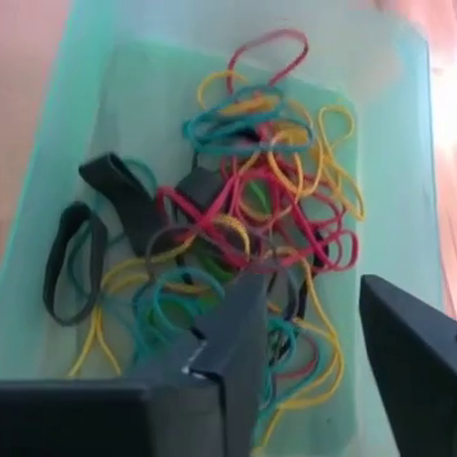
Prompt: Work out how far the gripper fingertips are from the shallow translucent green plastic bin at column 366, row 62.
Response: About 21.2 cm.

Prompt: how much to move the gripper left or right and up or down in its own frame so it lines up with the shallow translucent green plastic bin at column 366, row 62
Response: Right: 4.4 cm, up: 6.1 cm.

